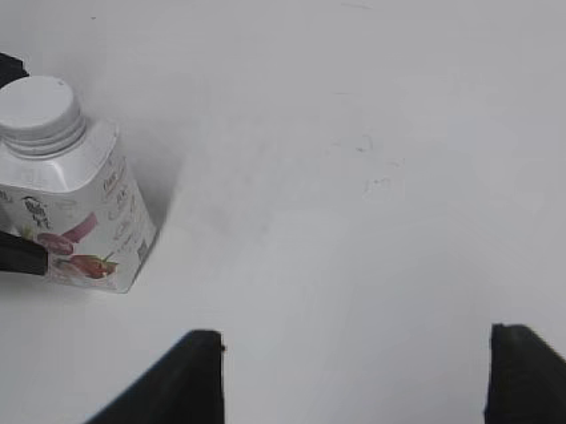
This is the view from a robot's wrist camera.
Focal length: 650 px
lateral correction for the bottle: left
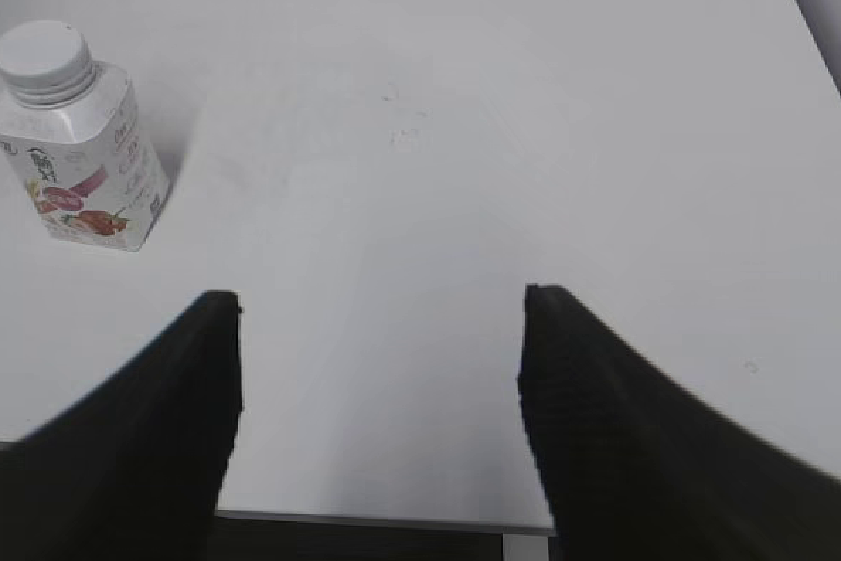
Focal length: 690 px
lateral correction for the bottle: left
